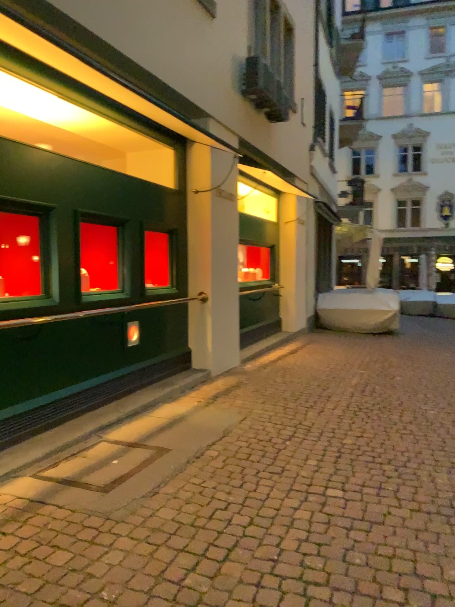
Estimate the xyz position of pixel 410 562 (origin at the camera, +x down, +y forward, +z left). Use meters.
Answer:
(1.23, 2.33, -0.85)

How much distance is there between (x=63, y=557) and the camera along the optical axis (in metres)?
2.27

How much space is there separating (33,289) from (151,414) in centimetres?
146

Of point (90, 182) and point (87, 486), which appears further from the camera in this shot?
point (90, 182)

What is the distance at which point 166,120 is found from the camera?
4.34 meters

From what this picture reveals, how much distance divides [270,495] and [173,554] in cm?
81

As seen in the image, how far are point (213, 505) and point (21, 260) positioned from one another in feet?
7.86

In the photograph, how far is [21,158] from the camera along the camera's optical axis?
3.62 metres

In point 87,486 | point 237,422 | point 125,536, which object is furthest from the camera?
point 237,422

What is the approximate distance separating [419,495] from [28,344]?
9.33 feet

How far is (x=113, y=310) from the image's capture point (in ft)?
15.8

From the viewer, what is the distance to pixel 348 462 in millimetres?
3498

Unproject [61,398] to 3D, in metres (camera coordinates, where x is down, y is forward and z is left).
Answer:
(0.82, 4.08, 1.34)

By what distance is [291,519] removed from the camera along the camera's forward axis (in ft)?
8.86

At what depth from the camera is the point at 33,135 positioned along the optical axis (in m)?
3.74

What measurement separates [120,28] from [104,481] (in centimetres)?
362

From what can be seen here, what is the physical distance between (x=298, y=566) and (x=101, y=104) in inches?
150

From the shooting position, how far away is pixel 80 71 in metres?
3.19

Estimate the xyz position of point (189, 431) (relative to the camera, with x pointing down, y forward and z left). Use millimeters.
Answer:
(1074, 4012, 295)

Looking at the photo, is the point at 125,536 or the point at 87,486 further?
the point at 87,486

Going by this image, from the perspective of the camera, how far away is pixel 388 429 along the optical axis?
13.8 feet

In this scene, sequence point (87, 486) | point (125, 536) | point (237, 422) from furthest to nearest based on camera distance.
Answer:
point (237, 422)
point (87, 486)
point (125, 536)
